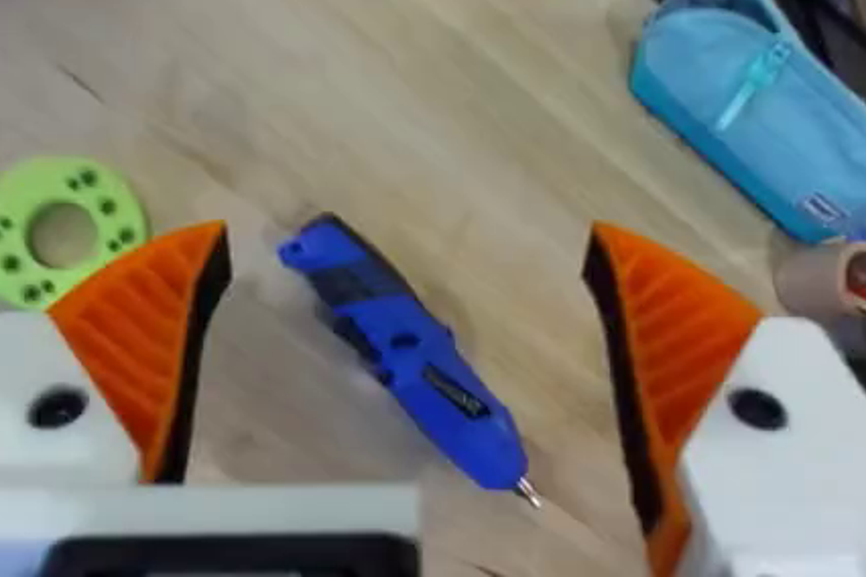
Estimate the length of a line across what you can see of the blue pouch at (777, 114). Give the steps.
Actual size ≈ 10.4 cm
Edge pixels: (720, 172), (825, 67)
Apparent size = √((825 − 720)² + (172 − 67)²) = 148 px
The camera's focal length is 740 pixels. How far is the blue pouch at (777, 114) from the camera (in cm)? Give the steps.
Distance from the camera = focal length × actual size / apparent size = 740 × 10.4 / 148 = 52.0 cm
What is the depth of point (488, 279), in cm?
51.2
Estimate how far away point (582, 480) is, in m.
0.516
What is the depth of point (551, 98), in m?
0.543
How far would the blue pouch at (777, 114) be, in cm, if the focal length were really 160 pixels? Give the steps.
Distance from the camera = focal length × actual size / apparent size = 160 × 10.4 / 148 = 11.2 cm
